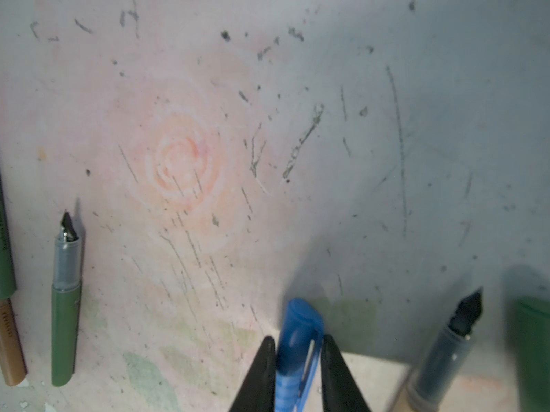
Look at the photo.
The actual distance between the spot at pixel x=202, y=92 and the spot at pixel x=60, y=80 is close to 8.0 cm.
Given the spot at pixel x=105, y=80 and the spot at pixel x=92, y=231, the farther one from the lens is the spot at pixel x=92, y=231.
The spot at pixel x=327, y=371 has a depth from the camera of 7.2 cm.
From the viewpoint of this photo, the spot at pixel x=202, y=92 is 9.6 cm away.
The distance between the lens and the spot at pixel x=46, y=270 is 15.6 cm.
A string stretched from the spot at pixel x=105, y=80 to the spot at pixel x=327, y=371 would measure 14.4 cm.
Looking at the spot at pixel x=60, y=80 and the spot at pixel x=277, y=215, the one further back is the spot at pixel x=60, y=80.
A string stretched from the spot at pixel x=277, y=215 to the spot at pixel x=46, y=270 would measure 16.1 cm.
